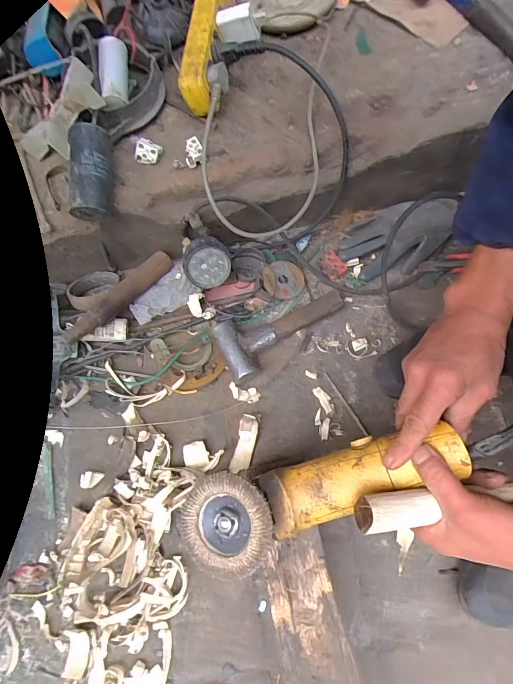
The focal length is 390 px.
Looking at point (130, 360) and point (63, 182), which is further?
point (130, 360)

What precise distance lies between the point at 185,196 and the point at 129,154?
90mm

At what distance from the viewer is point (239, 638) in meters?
0.480

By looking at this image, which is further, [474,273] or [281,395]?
[281,395]

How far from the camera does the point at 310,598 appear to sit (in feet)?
1.426

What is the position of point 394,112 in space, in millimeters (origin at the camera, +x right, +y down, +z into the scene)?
(185, -309, 519)

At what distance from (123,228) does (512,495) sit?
0.550 m

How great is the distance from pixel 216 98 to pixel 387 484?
0.488 metres

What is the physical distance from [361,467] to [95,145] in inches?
18.65

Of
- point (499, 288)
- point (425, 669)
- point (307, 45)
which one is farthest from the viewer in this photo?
point (307, 45)

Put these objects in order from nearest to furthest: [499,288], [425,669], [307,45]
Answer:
1. [499,288]
2. [425,669]
3. [307,45]

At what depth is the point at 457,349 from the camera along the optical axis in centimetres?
34.7

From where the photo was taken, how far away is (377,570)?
495mm

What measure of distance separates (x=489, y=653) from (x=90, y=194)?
732 mm

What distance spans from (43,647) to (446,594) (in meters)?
0.511

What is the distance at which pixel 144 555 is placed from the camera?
497 mm

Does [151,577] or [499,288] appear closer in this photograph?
[499,288]

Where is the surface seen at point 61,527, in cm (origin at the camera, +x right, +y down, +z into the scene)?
(-27.0, 25.7, 53.3)

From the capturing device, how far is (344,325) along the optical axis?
0.592 metres

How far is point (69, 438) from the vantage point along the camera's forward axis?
567mm

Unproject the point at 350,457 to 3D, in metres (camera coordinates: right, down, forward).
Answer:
(0.093, 0.115, 0.382)

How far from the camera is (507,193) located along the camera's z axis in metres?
0.311

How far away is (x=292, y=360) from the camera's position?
0.583m
